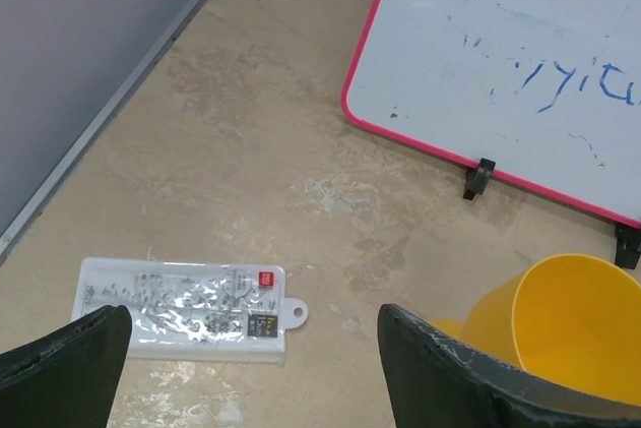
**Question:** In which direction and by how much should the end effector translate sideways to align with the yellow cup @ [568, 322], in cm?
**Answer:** right 18.5 cm

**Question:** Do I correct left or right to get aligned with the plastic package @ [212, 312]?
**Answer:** left

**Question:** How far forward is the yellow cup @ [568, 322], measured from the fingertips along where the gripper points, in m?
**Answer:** around 0.058 m

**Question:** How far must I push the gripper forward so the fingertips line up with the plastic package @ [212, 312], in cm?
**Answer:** around 12.0 cm

